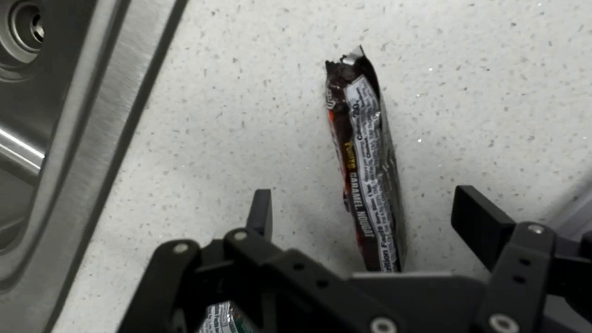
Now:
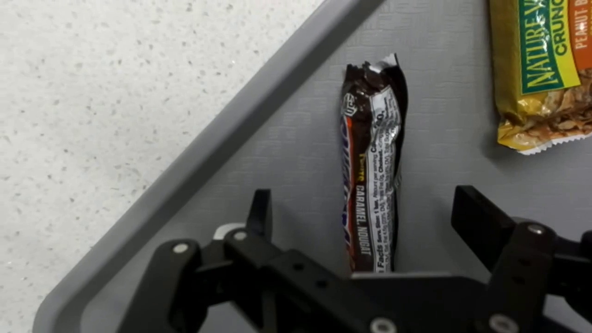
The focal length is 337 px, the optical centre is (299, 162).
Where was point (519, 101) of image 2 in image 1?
out of view
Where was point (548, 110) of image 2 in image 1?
out of view
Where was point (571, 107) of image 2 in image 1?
out of view
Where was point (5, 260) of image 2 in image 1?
out of view
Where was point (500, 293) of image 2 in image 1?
on the gripper
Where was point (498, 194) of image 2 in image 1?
out of view
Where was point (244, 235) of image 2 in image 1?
on the gripper
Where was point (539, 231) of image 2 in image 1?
on the gripper
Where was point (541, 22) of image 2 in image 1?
out of view
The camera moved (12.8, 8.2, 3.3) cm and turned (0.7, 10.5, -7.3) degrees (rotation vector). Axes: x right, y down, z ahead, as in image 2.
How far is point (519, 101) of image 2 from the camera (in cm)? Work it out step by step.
Match in image 1: out of view, so can't triangulate
Depth ≈ 16.0 cm
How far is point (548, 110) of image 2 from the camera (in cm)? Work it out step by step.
Match in image 1: out of view, so can't triangulate
Depth ≈ 15.8 cm
